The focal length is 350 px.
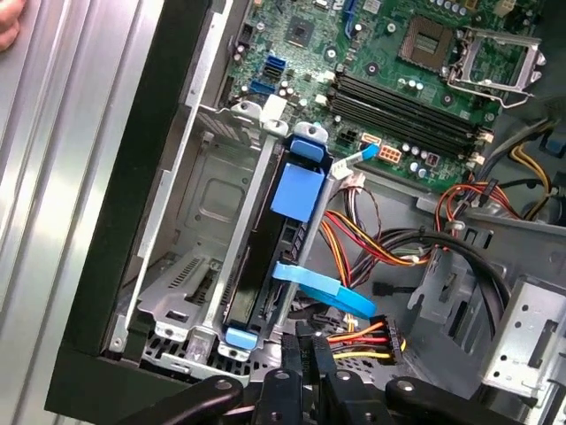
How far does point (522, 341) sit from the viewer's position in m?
0.189

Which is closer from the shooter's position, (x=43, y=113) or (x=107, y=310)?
(x=107, y=310)

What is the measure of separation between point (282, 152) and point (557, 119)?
280 millimetres

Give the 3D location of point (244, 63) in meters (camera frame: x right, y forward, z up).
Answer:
(-0.034, 0.306, 0.135)

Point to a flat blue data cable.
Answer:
(323, 287)

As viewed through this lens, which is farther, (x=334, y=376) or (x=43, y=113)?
(x=43, y=113)

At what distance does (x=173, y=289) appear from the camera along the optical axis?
22.7 centimetres

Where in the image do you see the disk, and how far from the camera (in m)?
(266, 257), 0.188 m

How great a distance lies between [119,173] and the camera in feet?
0.522

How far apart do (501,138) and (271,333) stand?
28.9 centimetres

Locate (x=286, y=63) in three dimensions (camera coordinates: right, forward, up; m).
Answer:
(0.004, 0.307, 0.135)

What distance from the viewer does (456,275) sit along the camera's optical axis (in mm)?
292

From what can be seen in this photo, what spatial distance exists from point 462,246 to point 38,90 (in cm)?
39.3

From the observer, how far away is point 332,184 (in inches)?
7.53

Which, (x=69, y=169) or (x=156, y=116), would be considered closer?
(x=156, y=116)

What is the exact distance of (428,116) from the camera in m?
0.313

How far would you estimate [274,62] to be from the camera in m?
0.301

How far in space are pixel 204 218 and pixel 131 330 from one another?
0.170 metres

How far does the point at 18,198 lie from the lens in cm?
32.8
